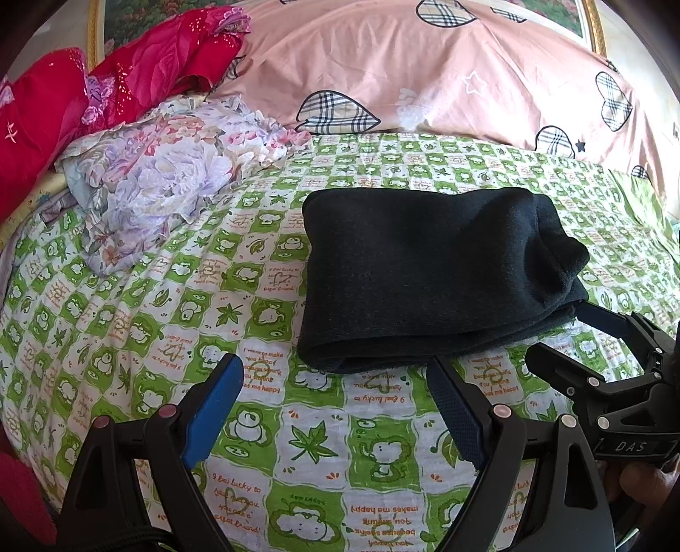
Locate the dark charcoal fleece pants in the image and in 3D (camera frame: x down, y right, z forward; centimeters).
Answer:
(429, 277), at (-0.5, 5.8, 15.1)

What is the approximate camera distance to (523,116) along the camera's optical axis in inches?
15.00

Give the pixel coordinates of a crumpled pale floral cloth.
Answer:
[161,179]

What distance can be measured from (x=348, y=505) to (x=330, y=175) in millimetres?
402

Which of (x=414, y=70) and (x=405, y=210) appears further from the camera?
(x=414, y=70)

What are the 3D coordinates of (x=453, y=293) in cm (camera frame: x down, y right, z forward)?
(0.5, 7.0, 14.3)

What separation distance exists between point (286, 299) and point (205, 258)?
116 millimetres

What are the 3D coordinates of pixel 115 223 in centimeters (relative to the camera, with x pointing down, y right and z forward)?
(-8.8, -30.7, 26.6)

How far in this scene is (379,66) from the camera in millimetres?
389

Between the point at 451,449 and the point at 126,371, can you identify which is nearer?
the point at 451,449

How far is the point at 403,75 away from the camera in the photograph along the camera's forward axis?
1.296 feet

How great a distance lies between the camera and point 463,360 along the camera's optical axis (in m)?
0.163

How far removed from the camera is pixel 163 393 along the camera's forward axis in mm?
149

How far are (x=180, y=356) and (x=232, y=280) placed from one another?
0.089 metres

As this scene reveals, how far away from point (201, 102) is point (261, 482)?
26.91 inches

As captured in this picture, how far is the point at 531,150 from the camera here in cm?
41.5

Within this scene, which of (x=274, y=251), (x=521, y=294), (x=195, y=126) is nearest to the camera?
(x=521, y=294)

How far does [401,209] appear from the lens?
0.637ft

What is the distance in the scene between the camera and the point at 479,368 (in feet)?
0.512
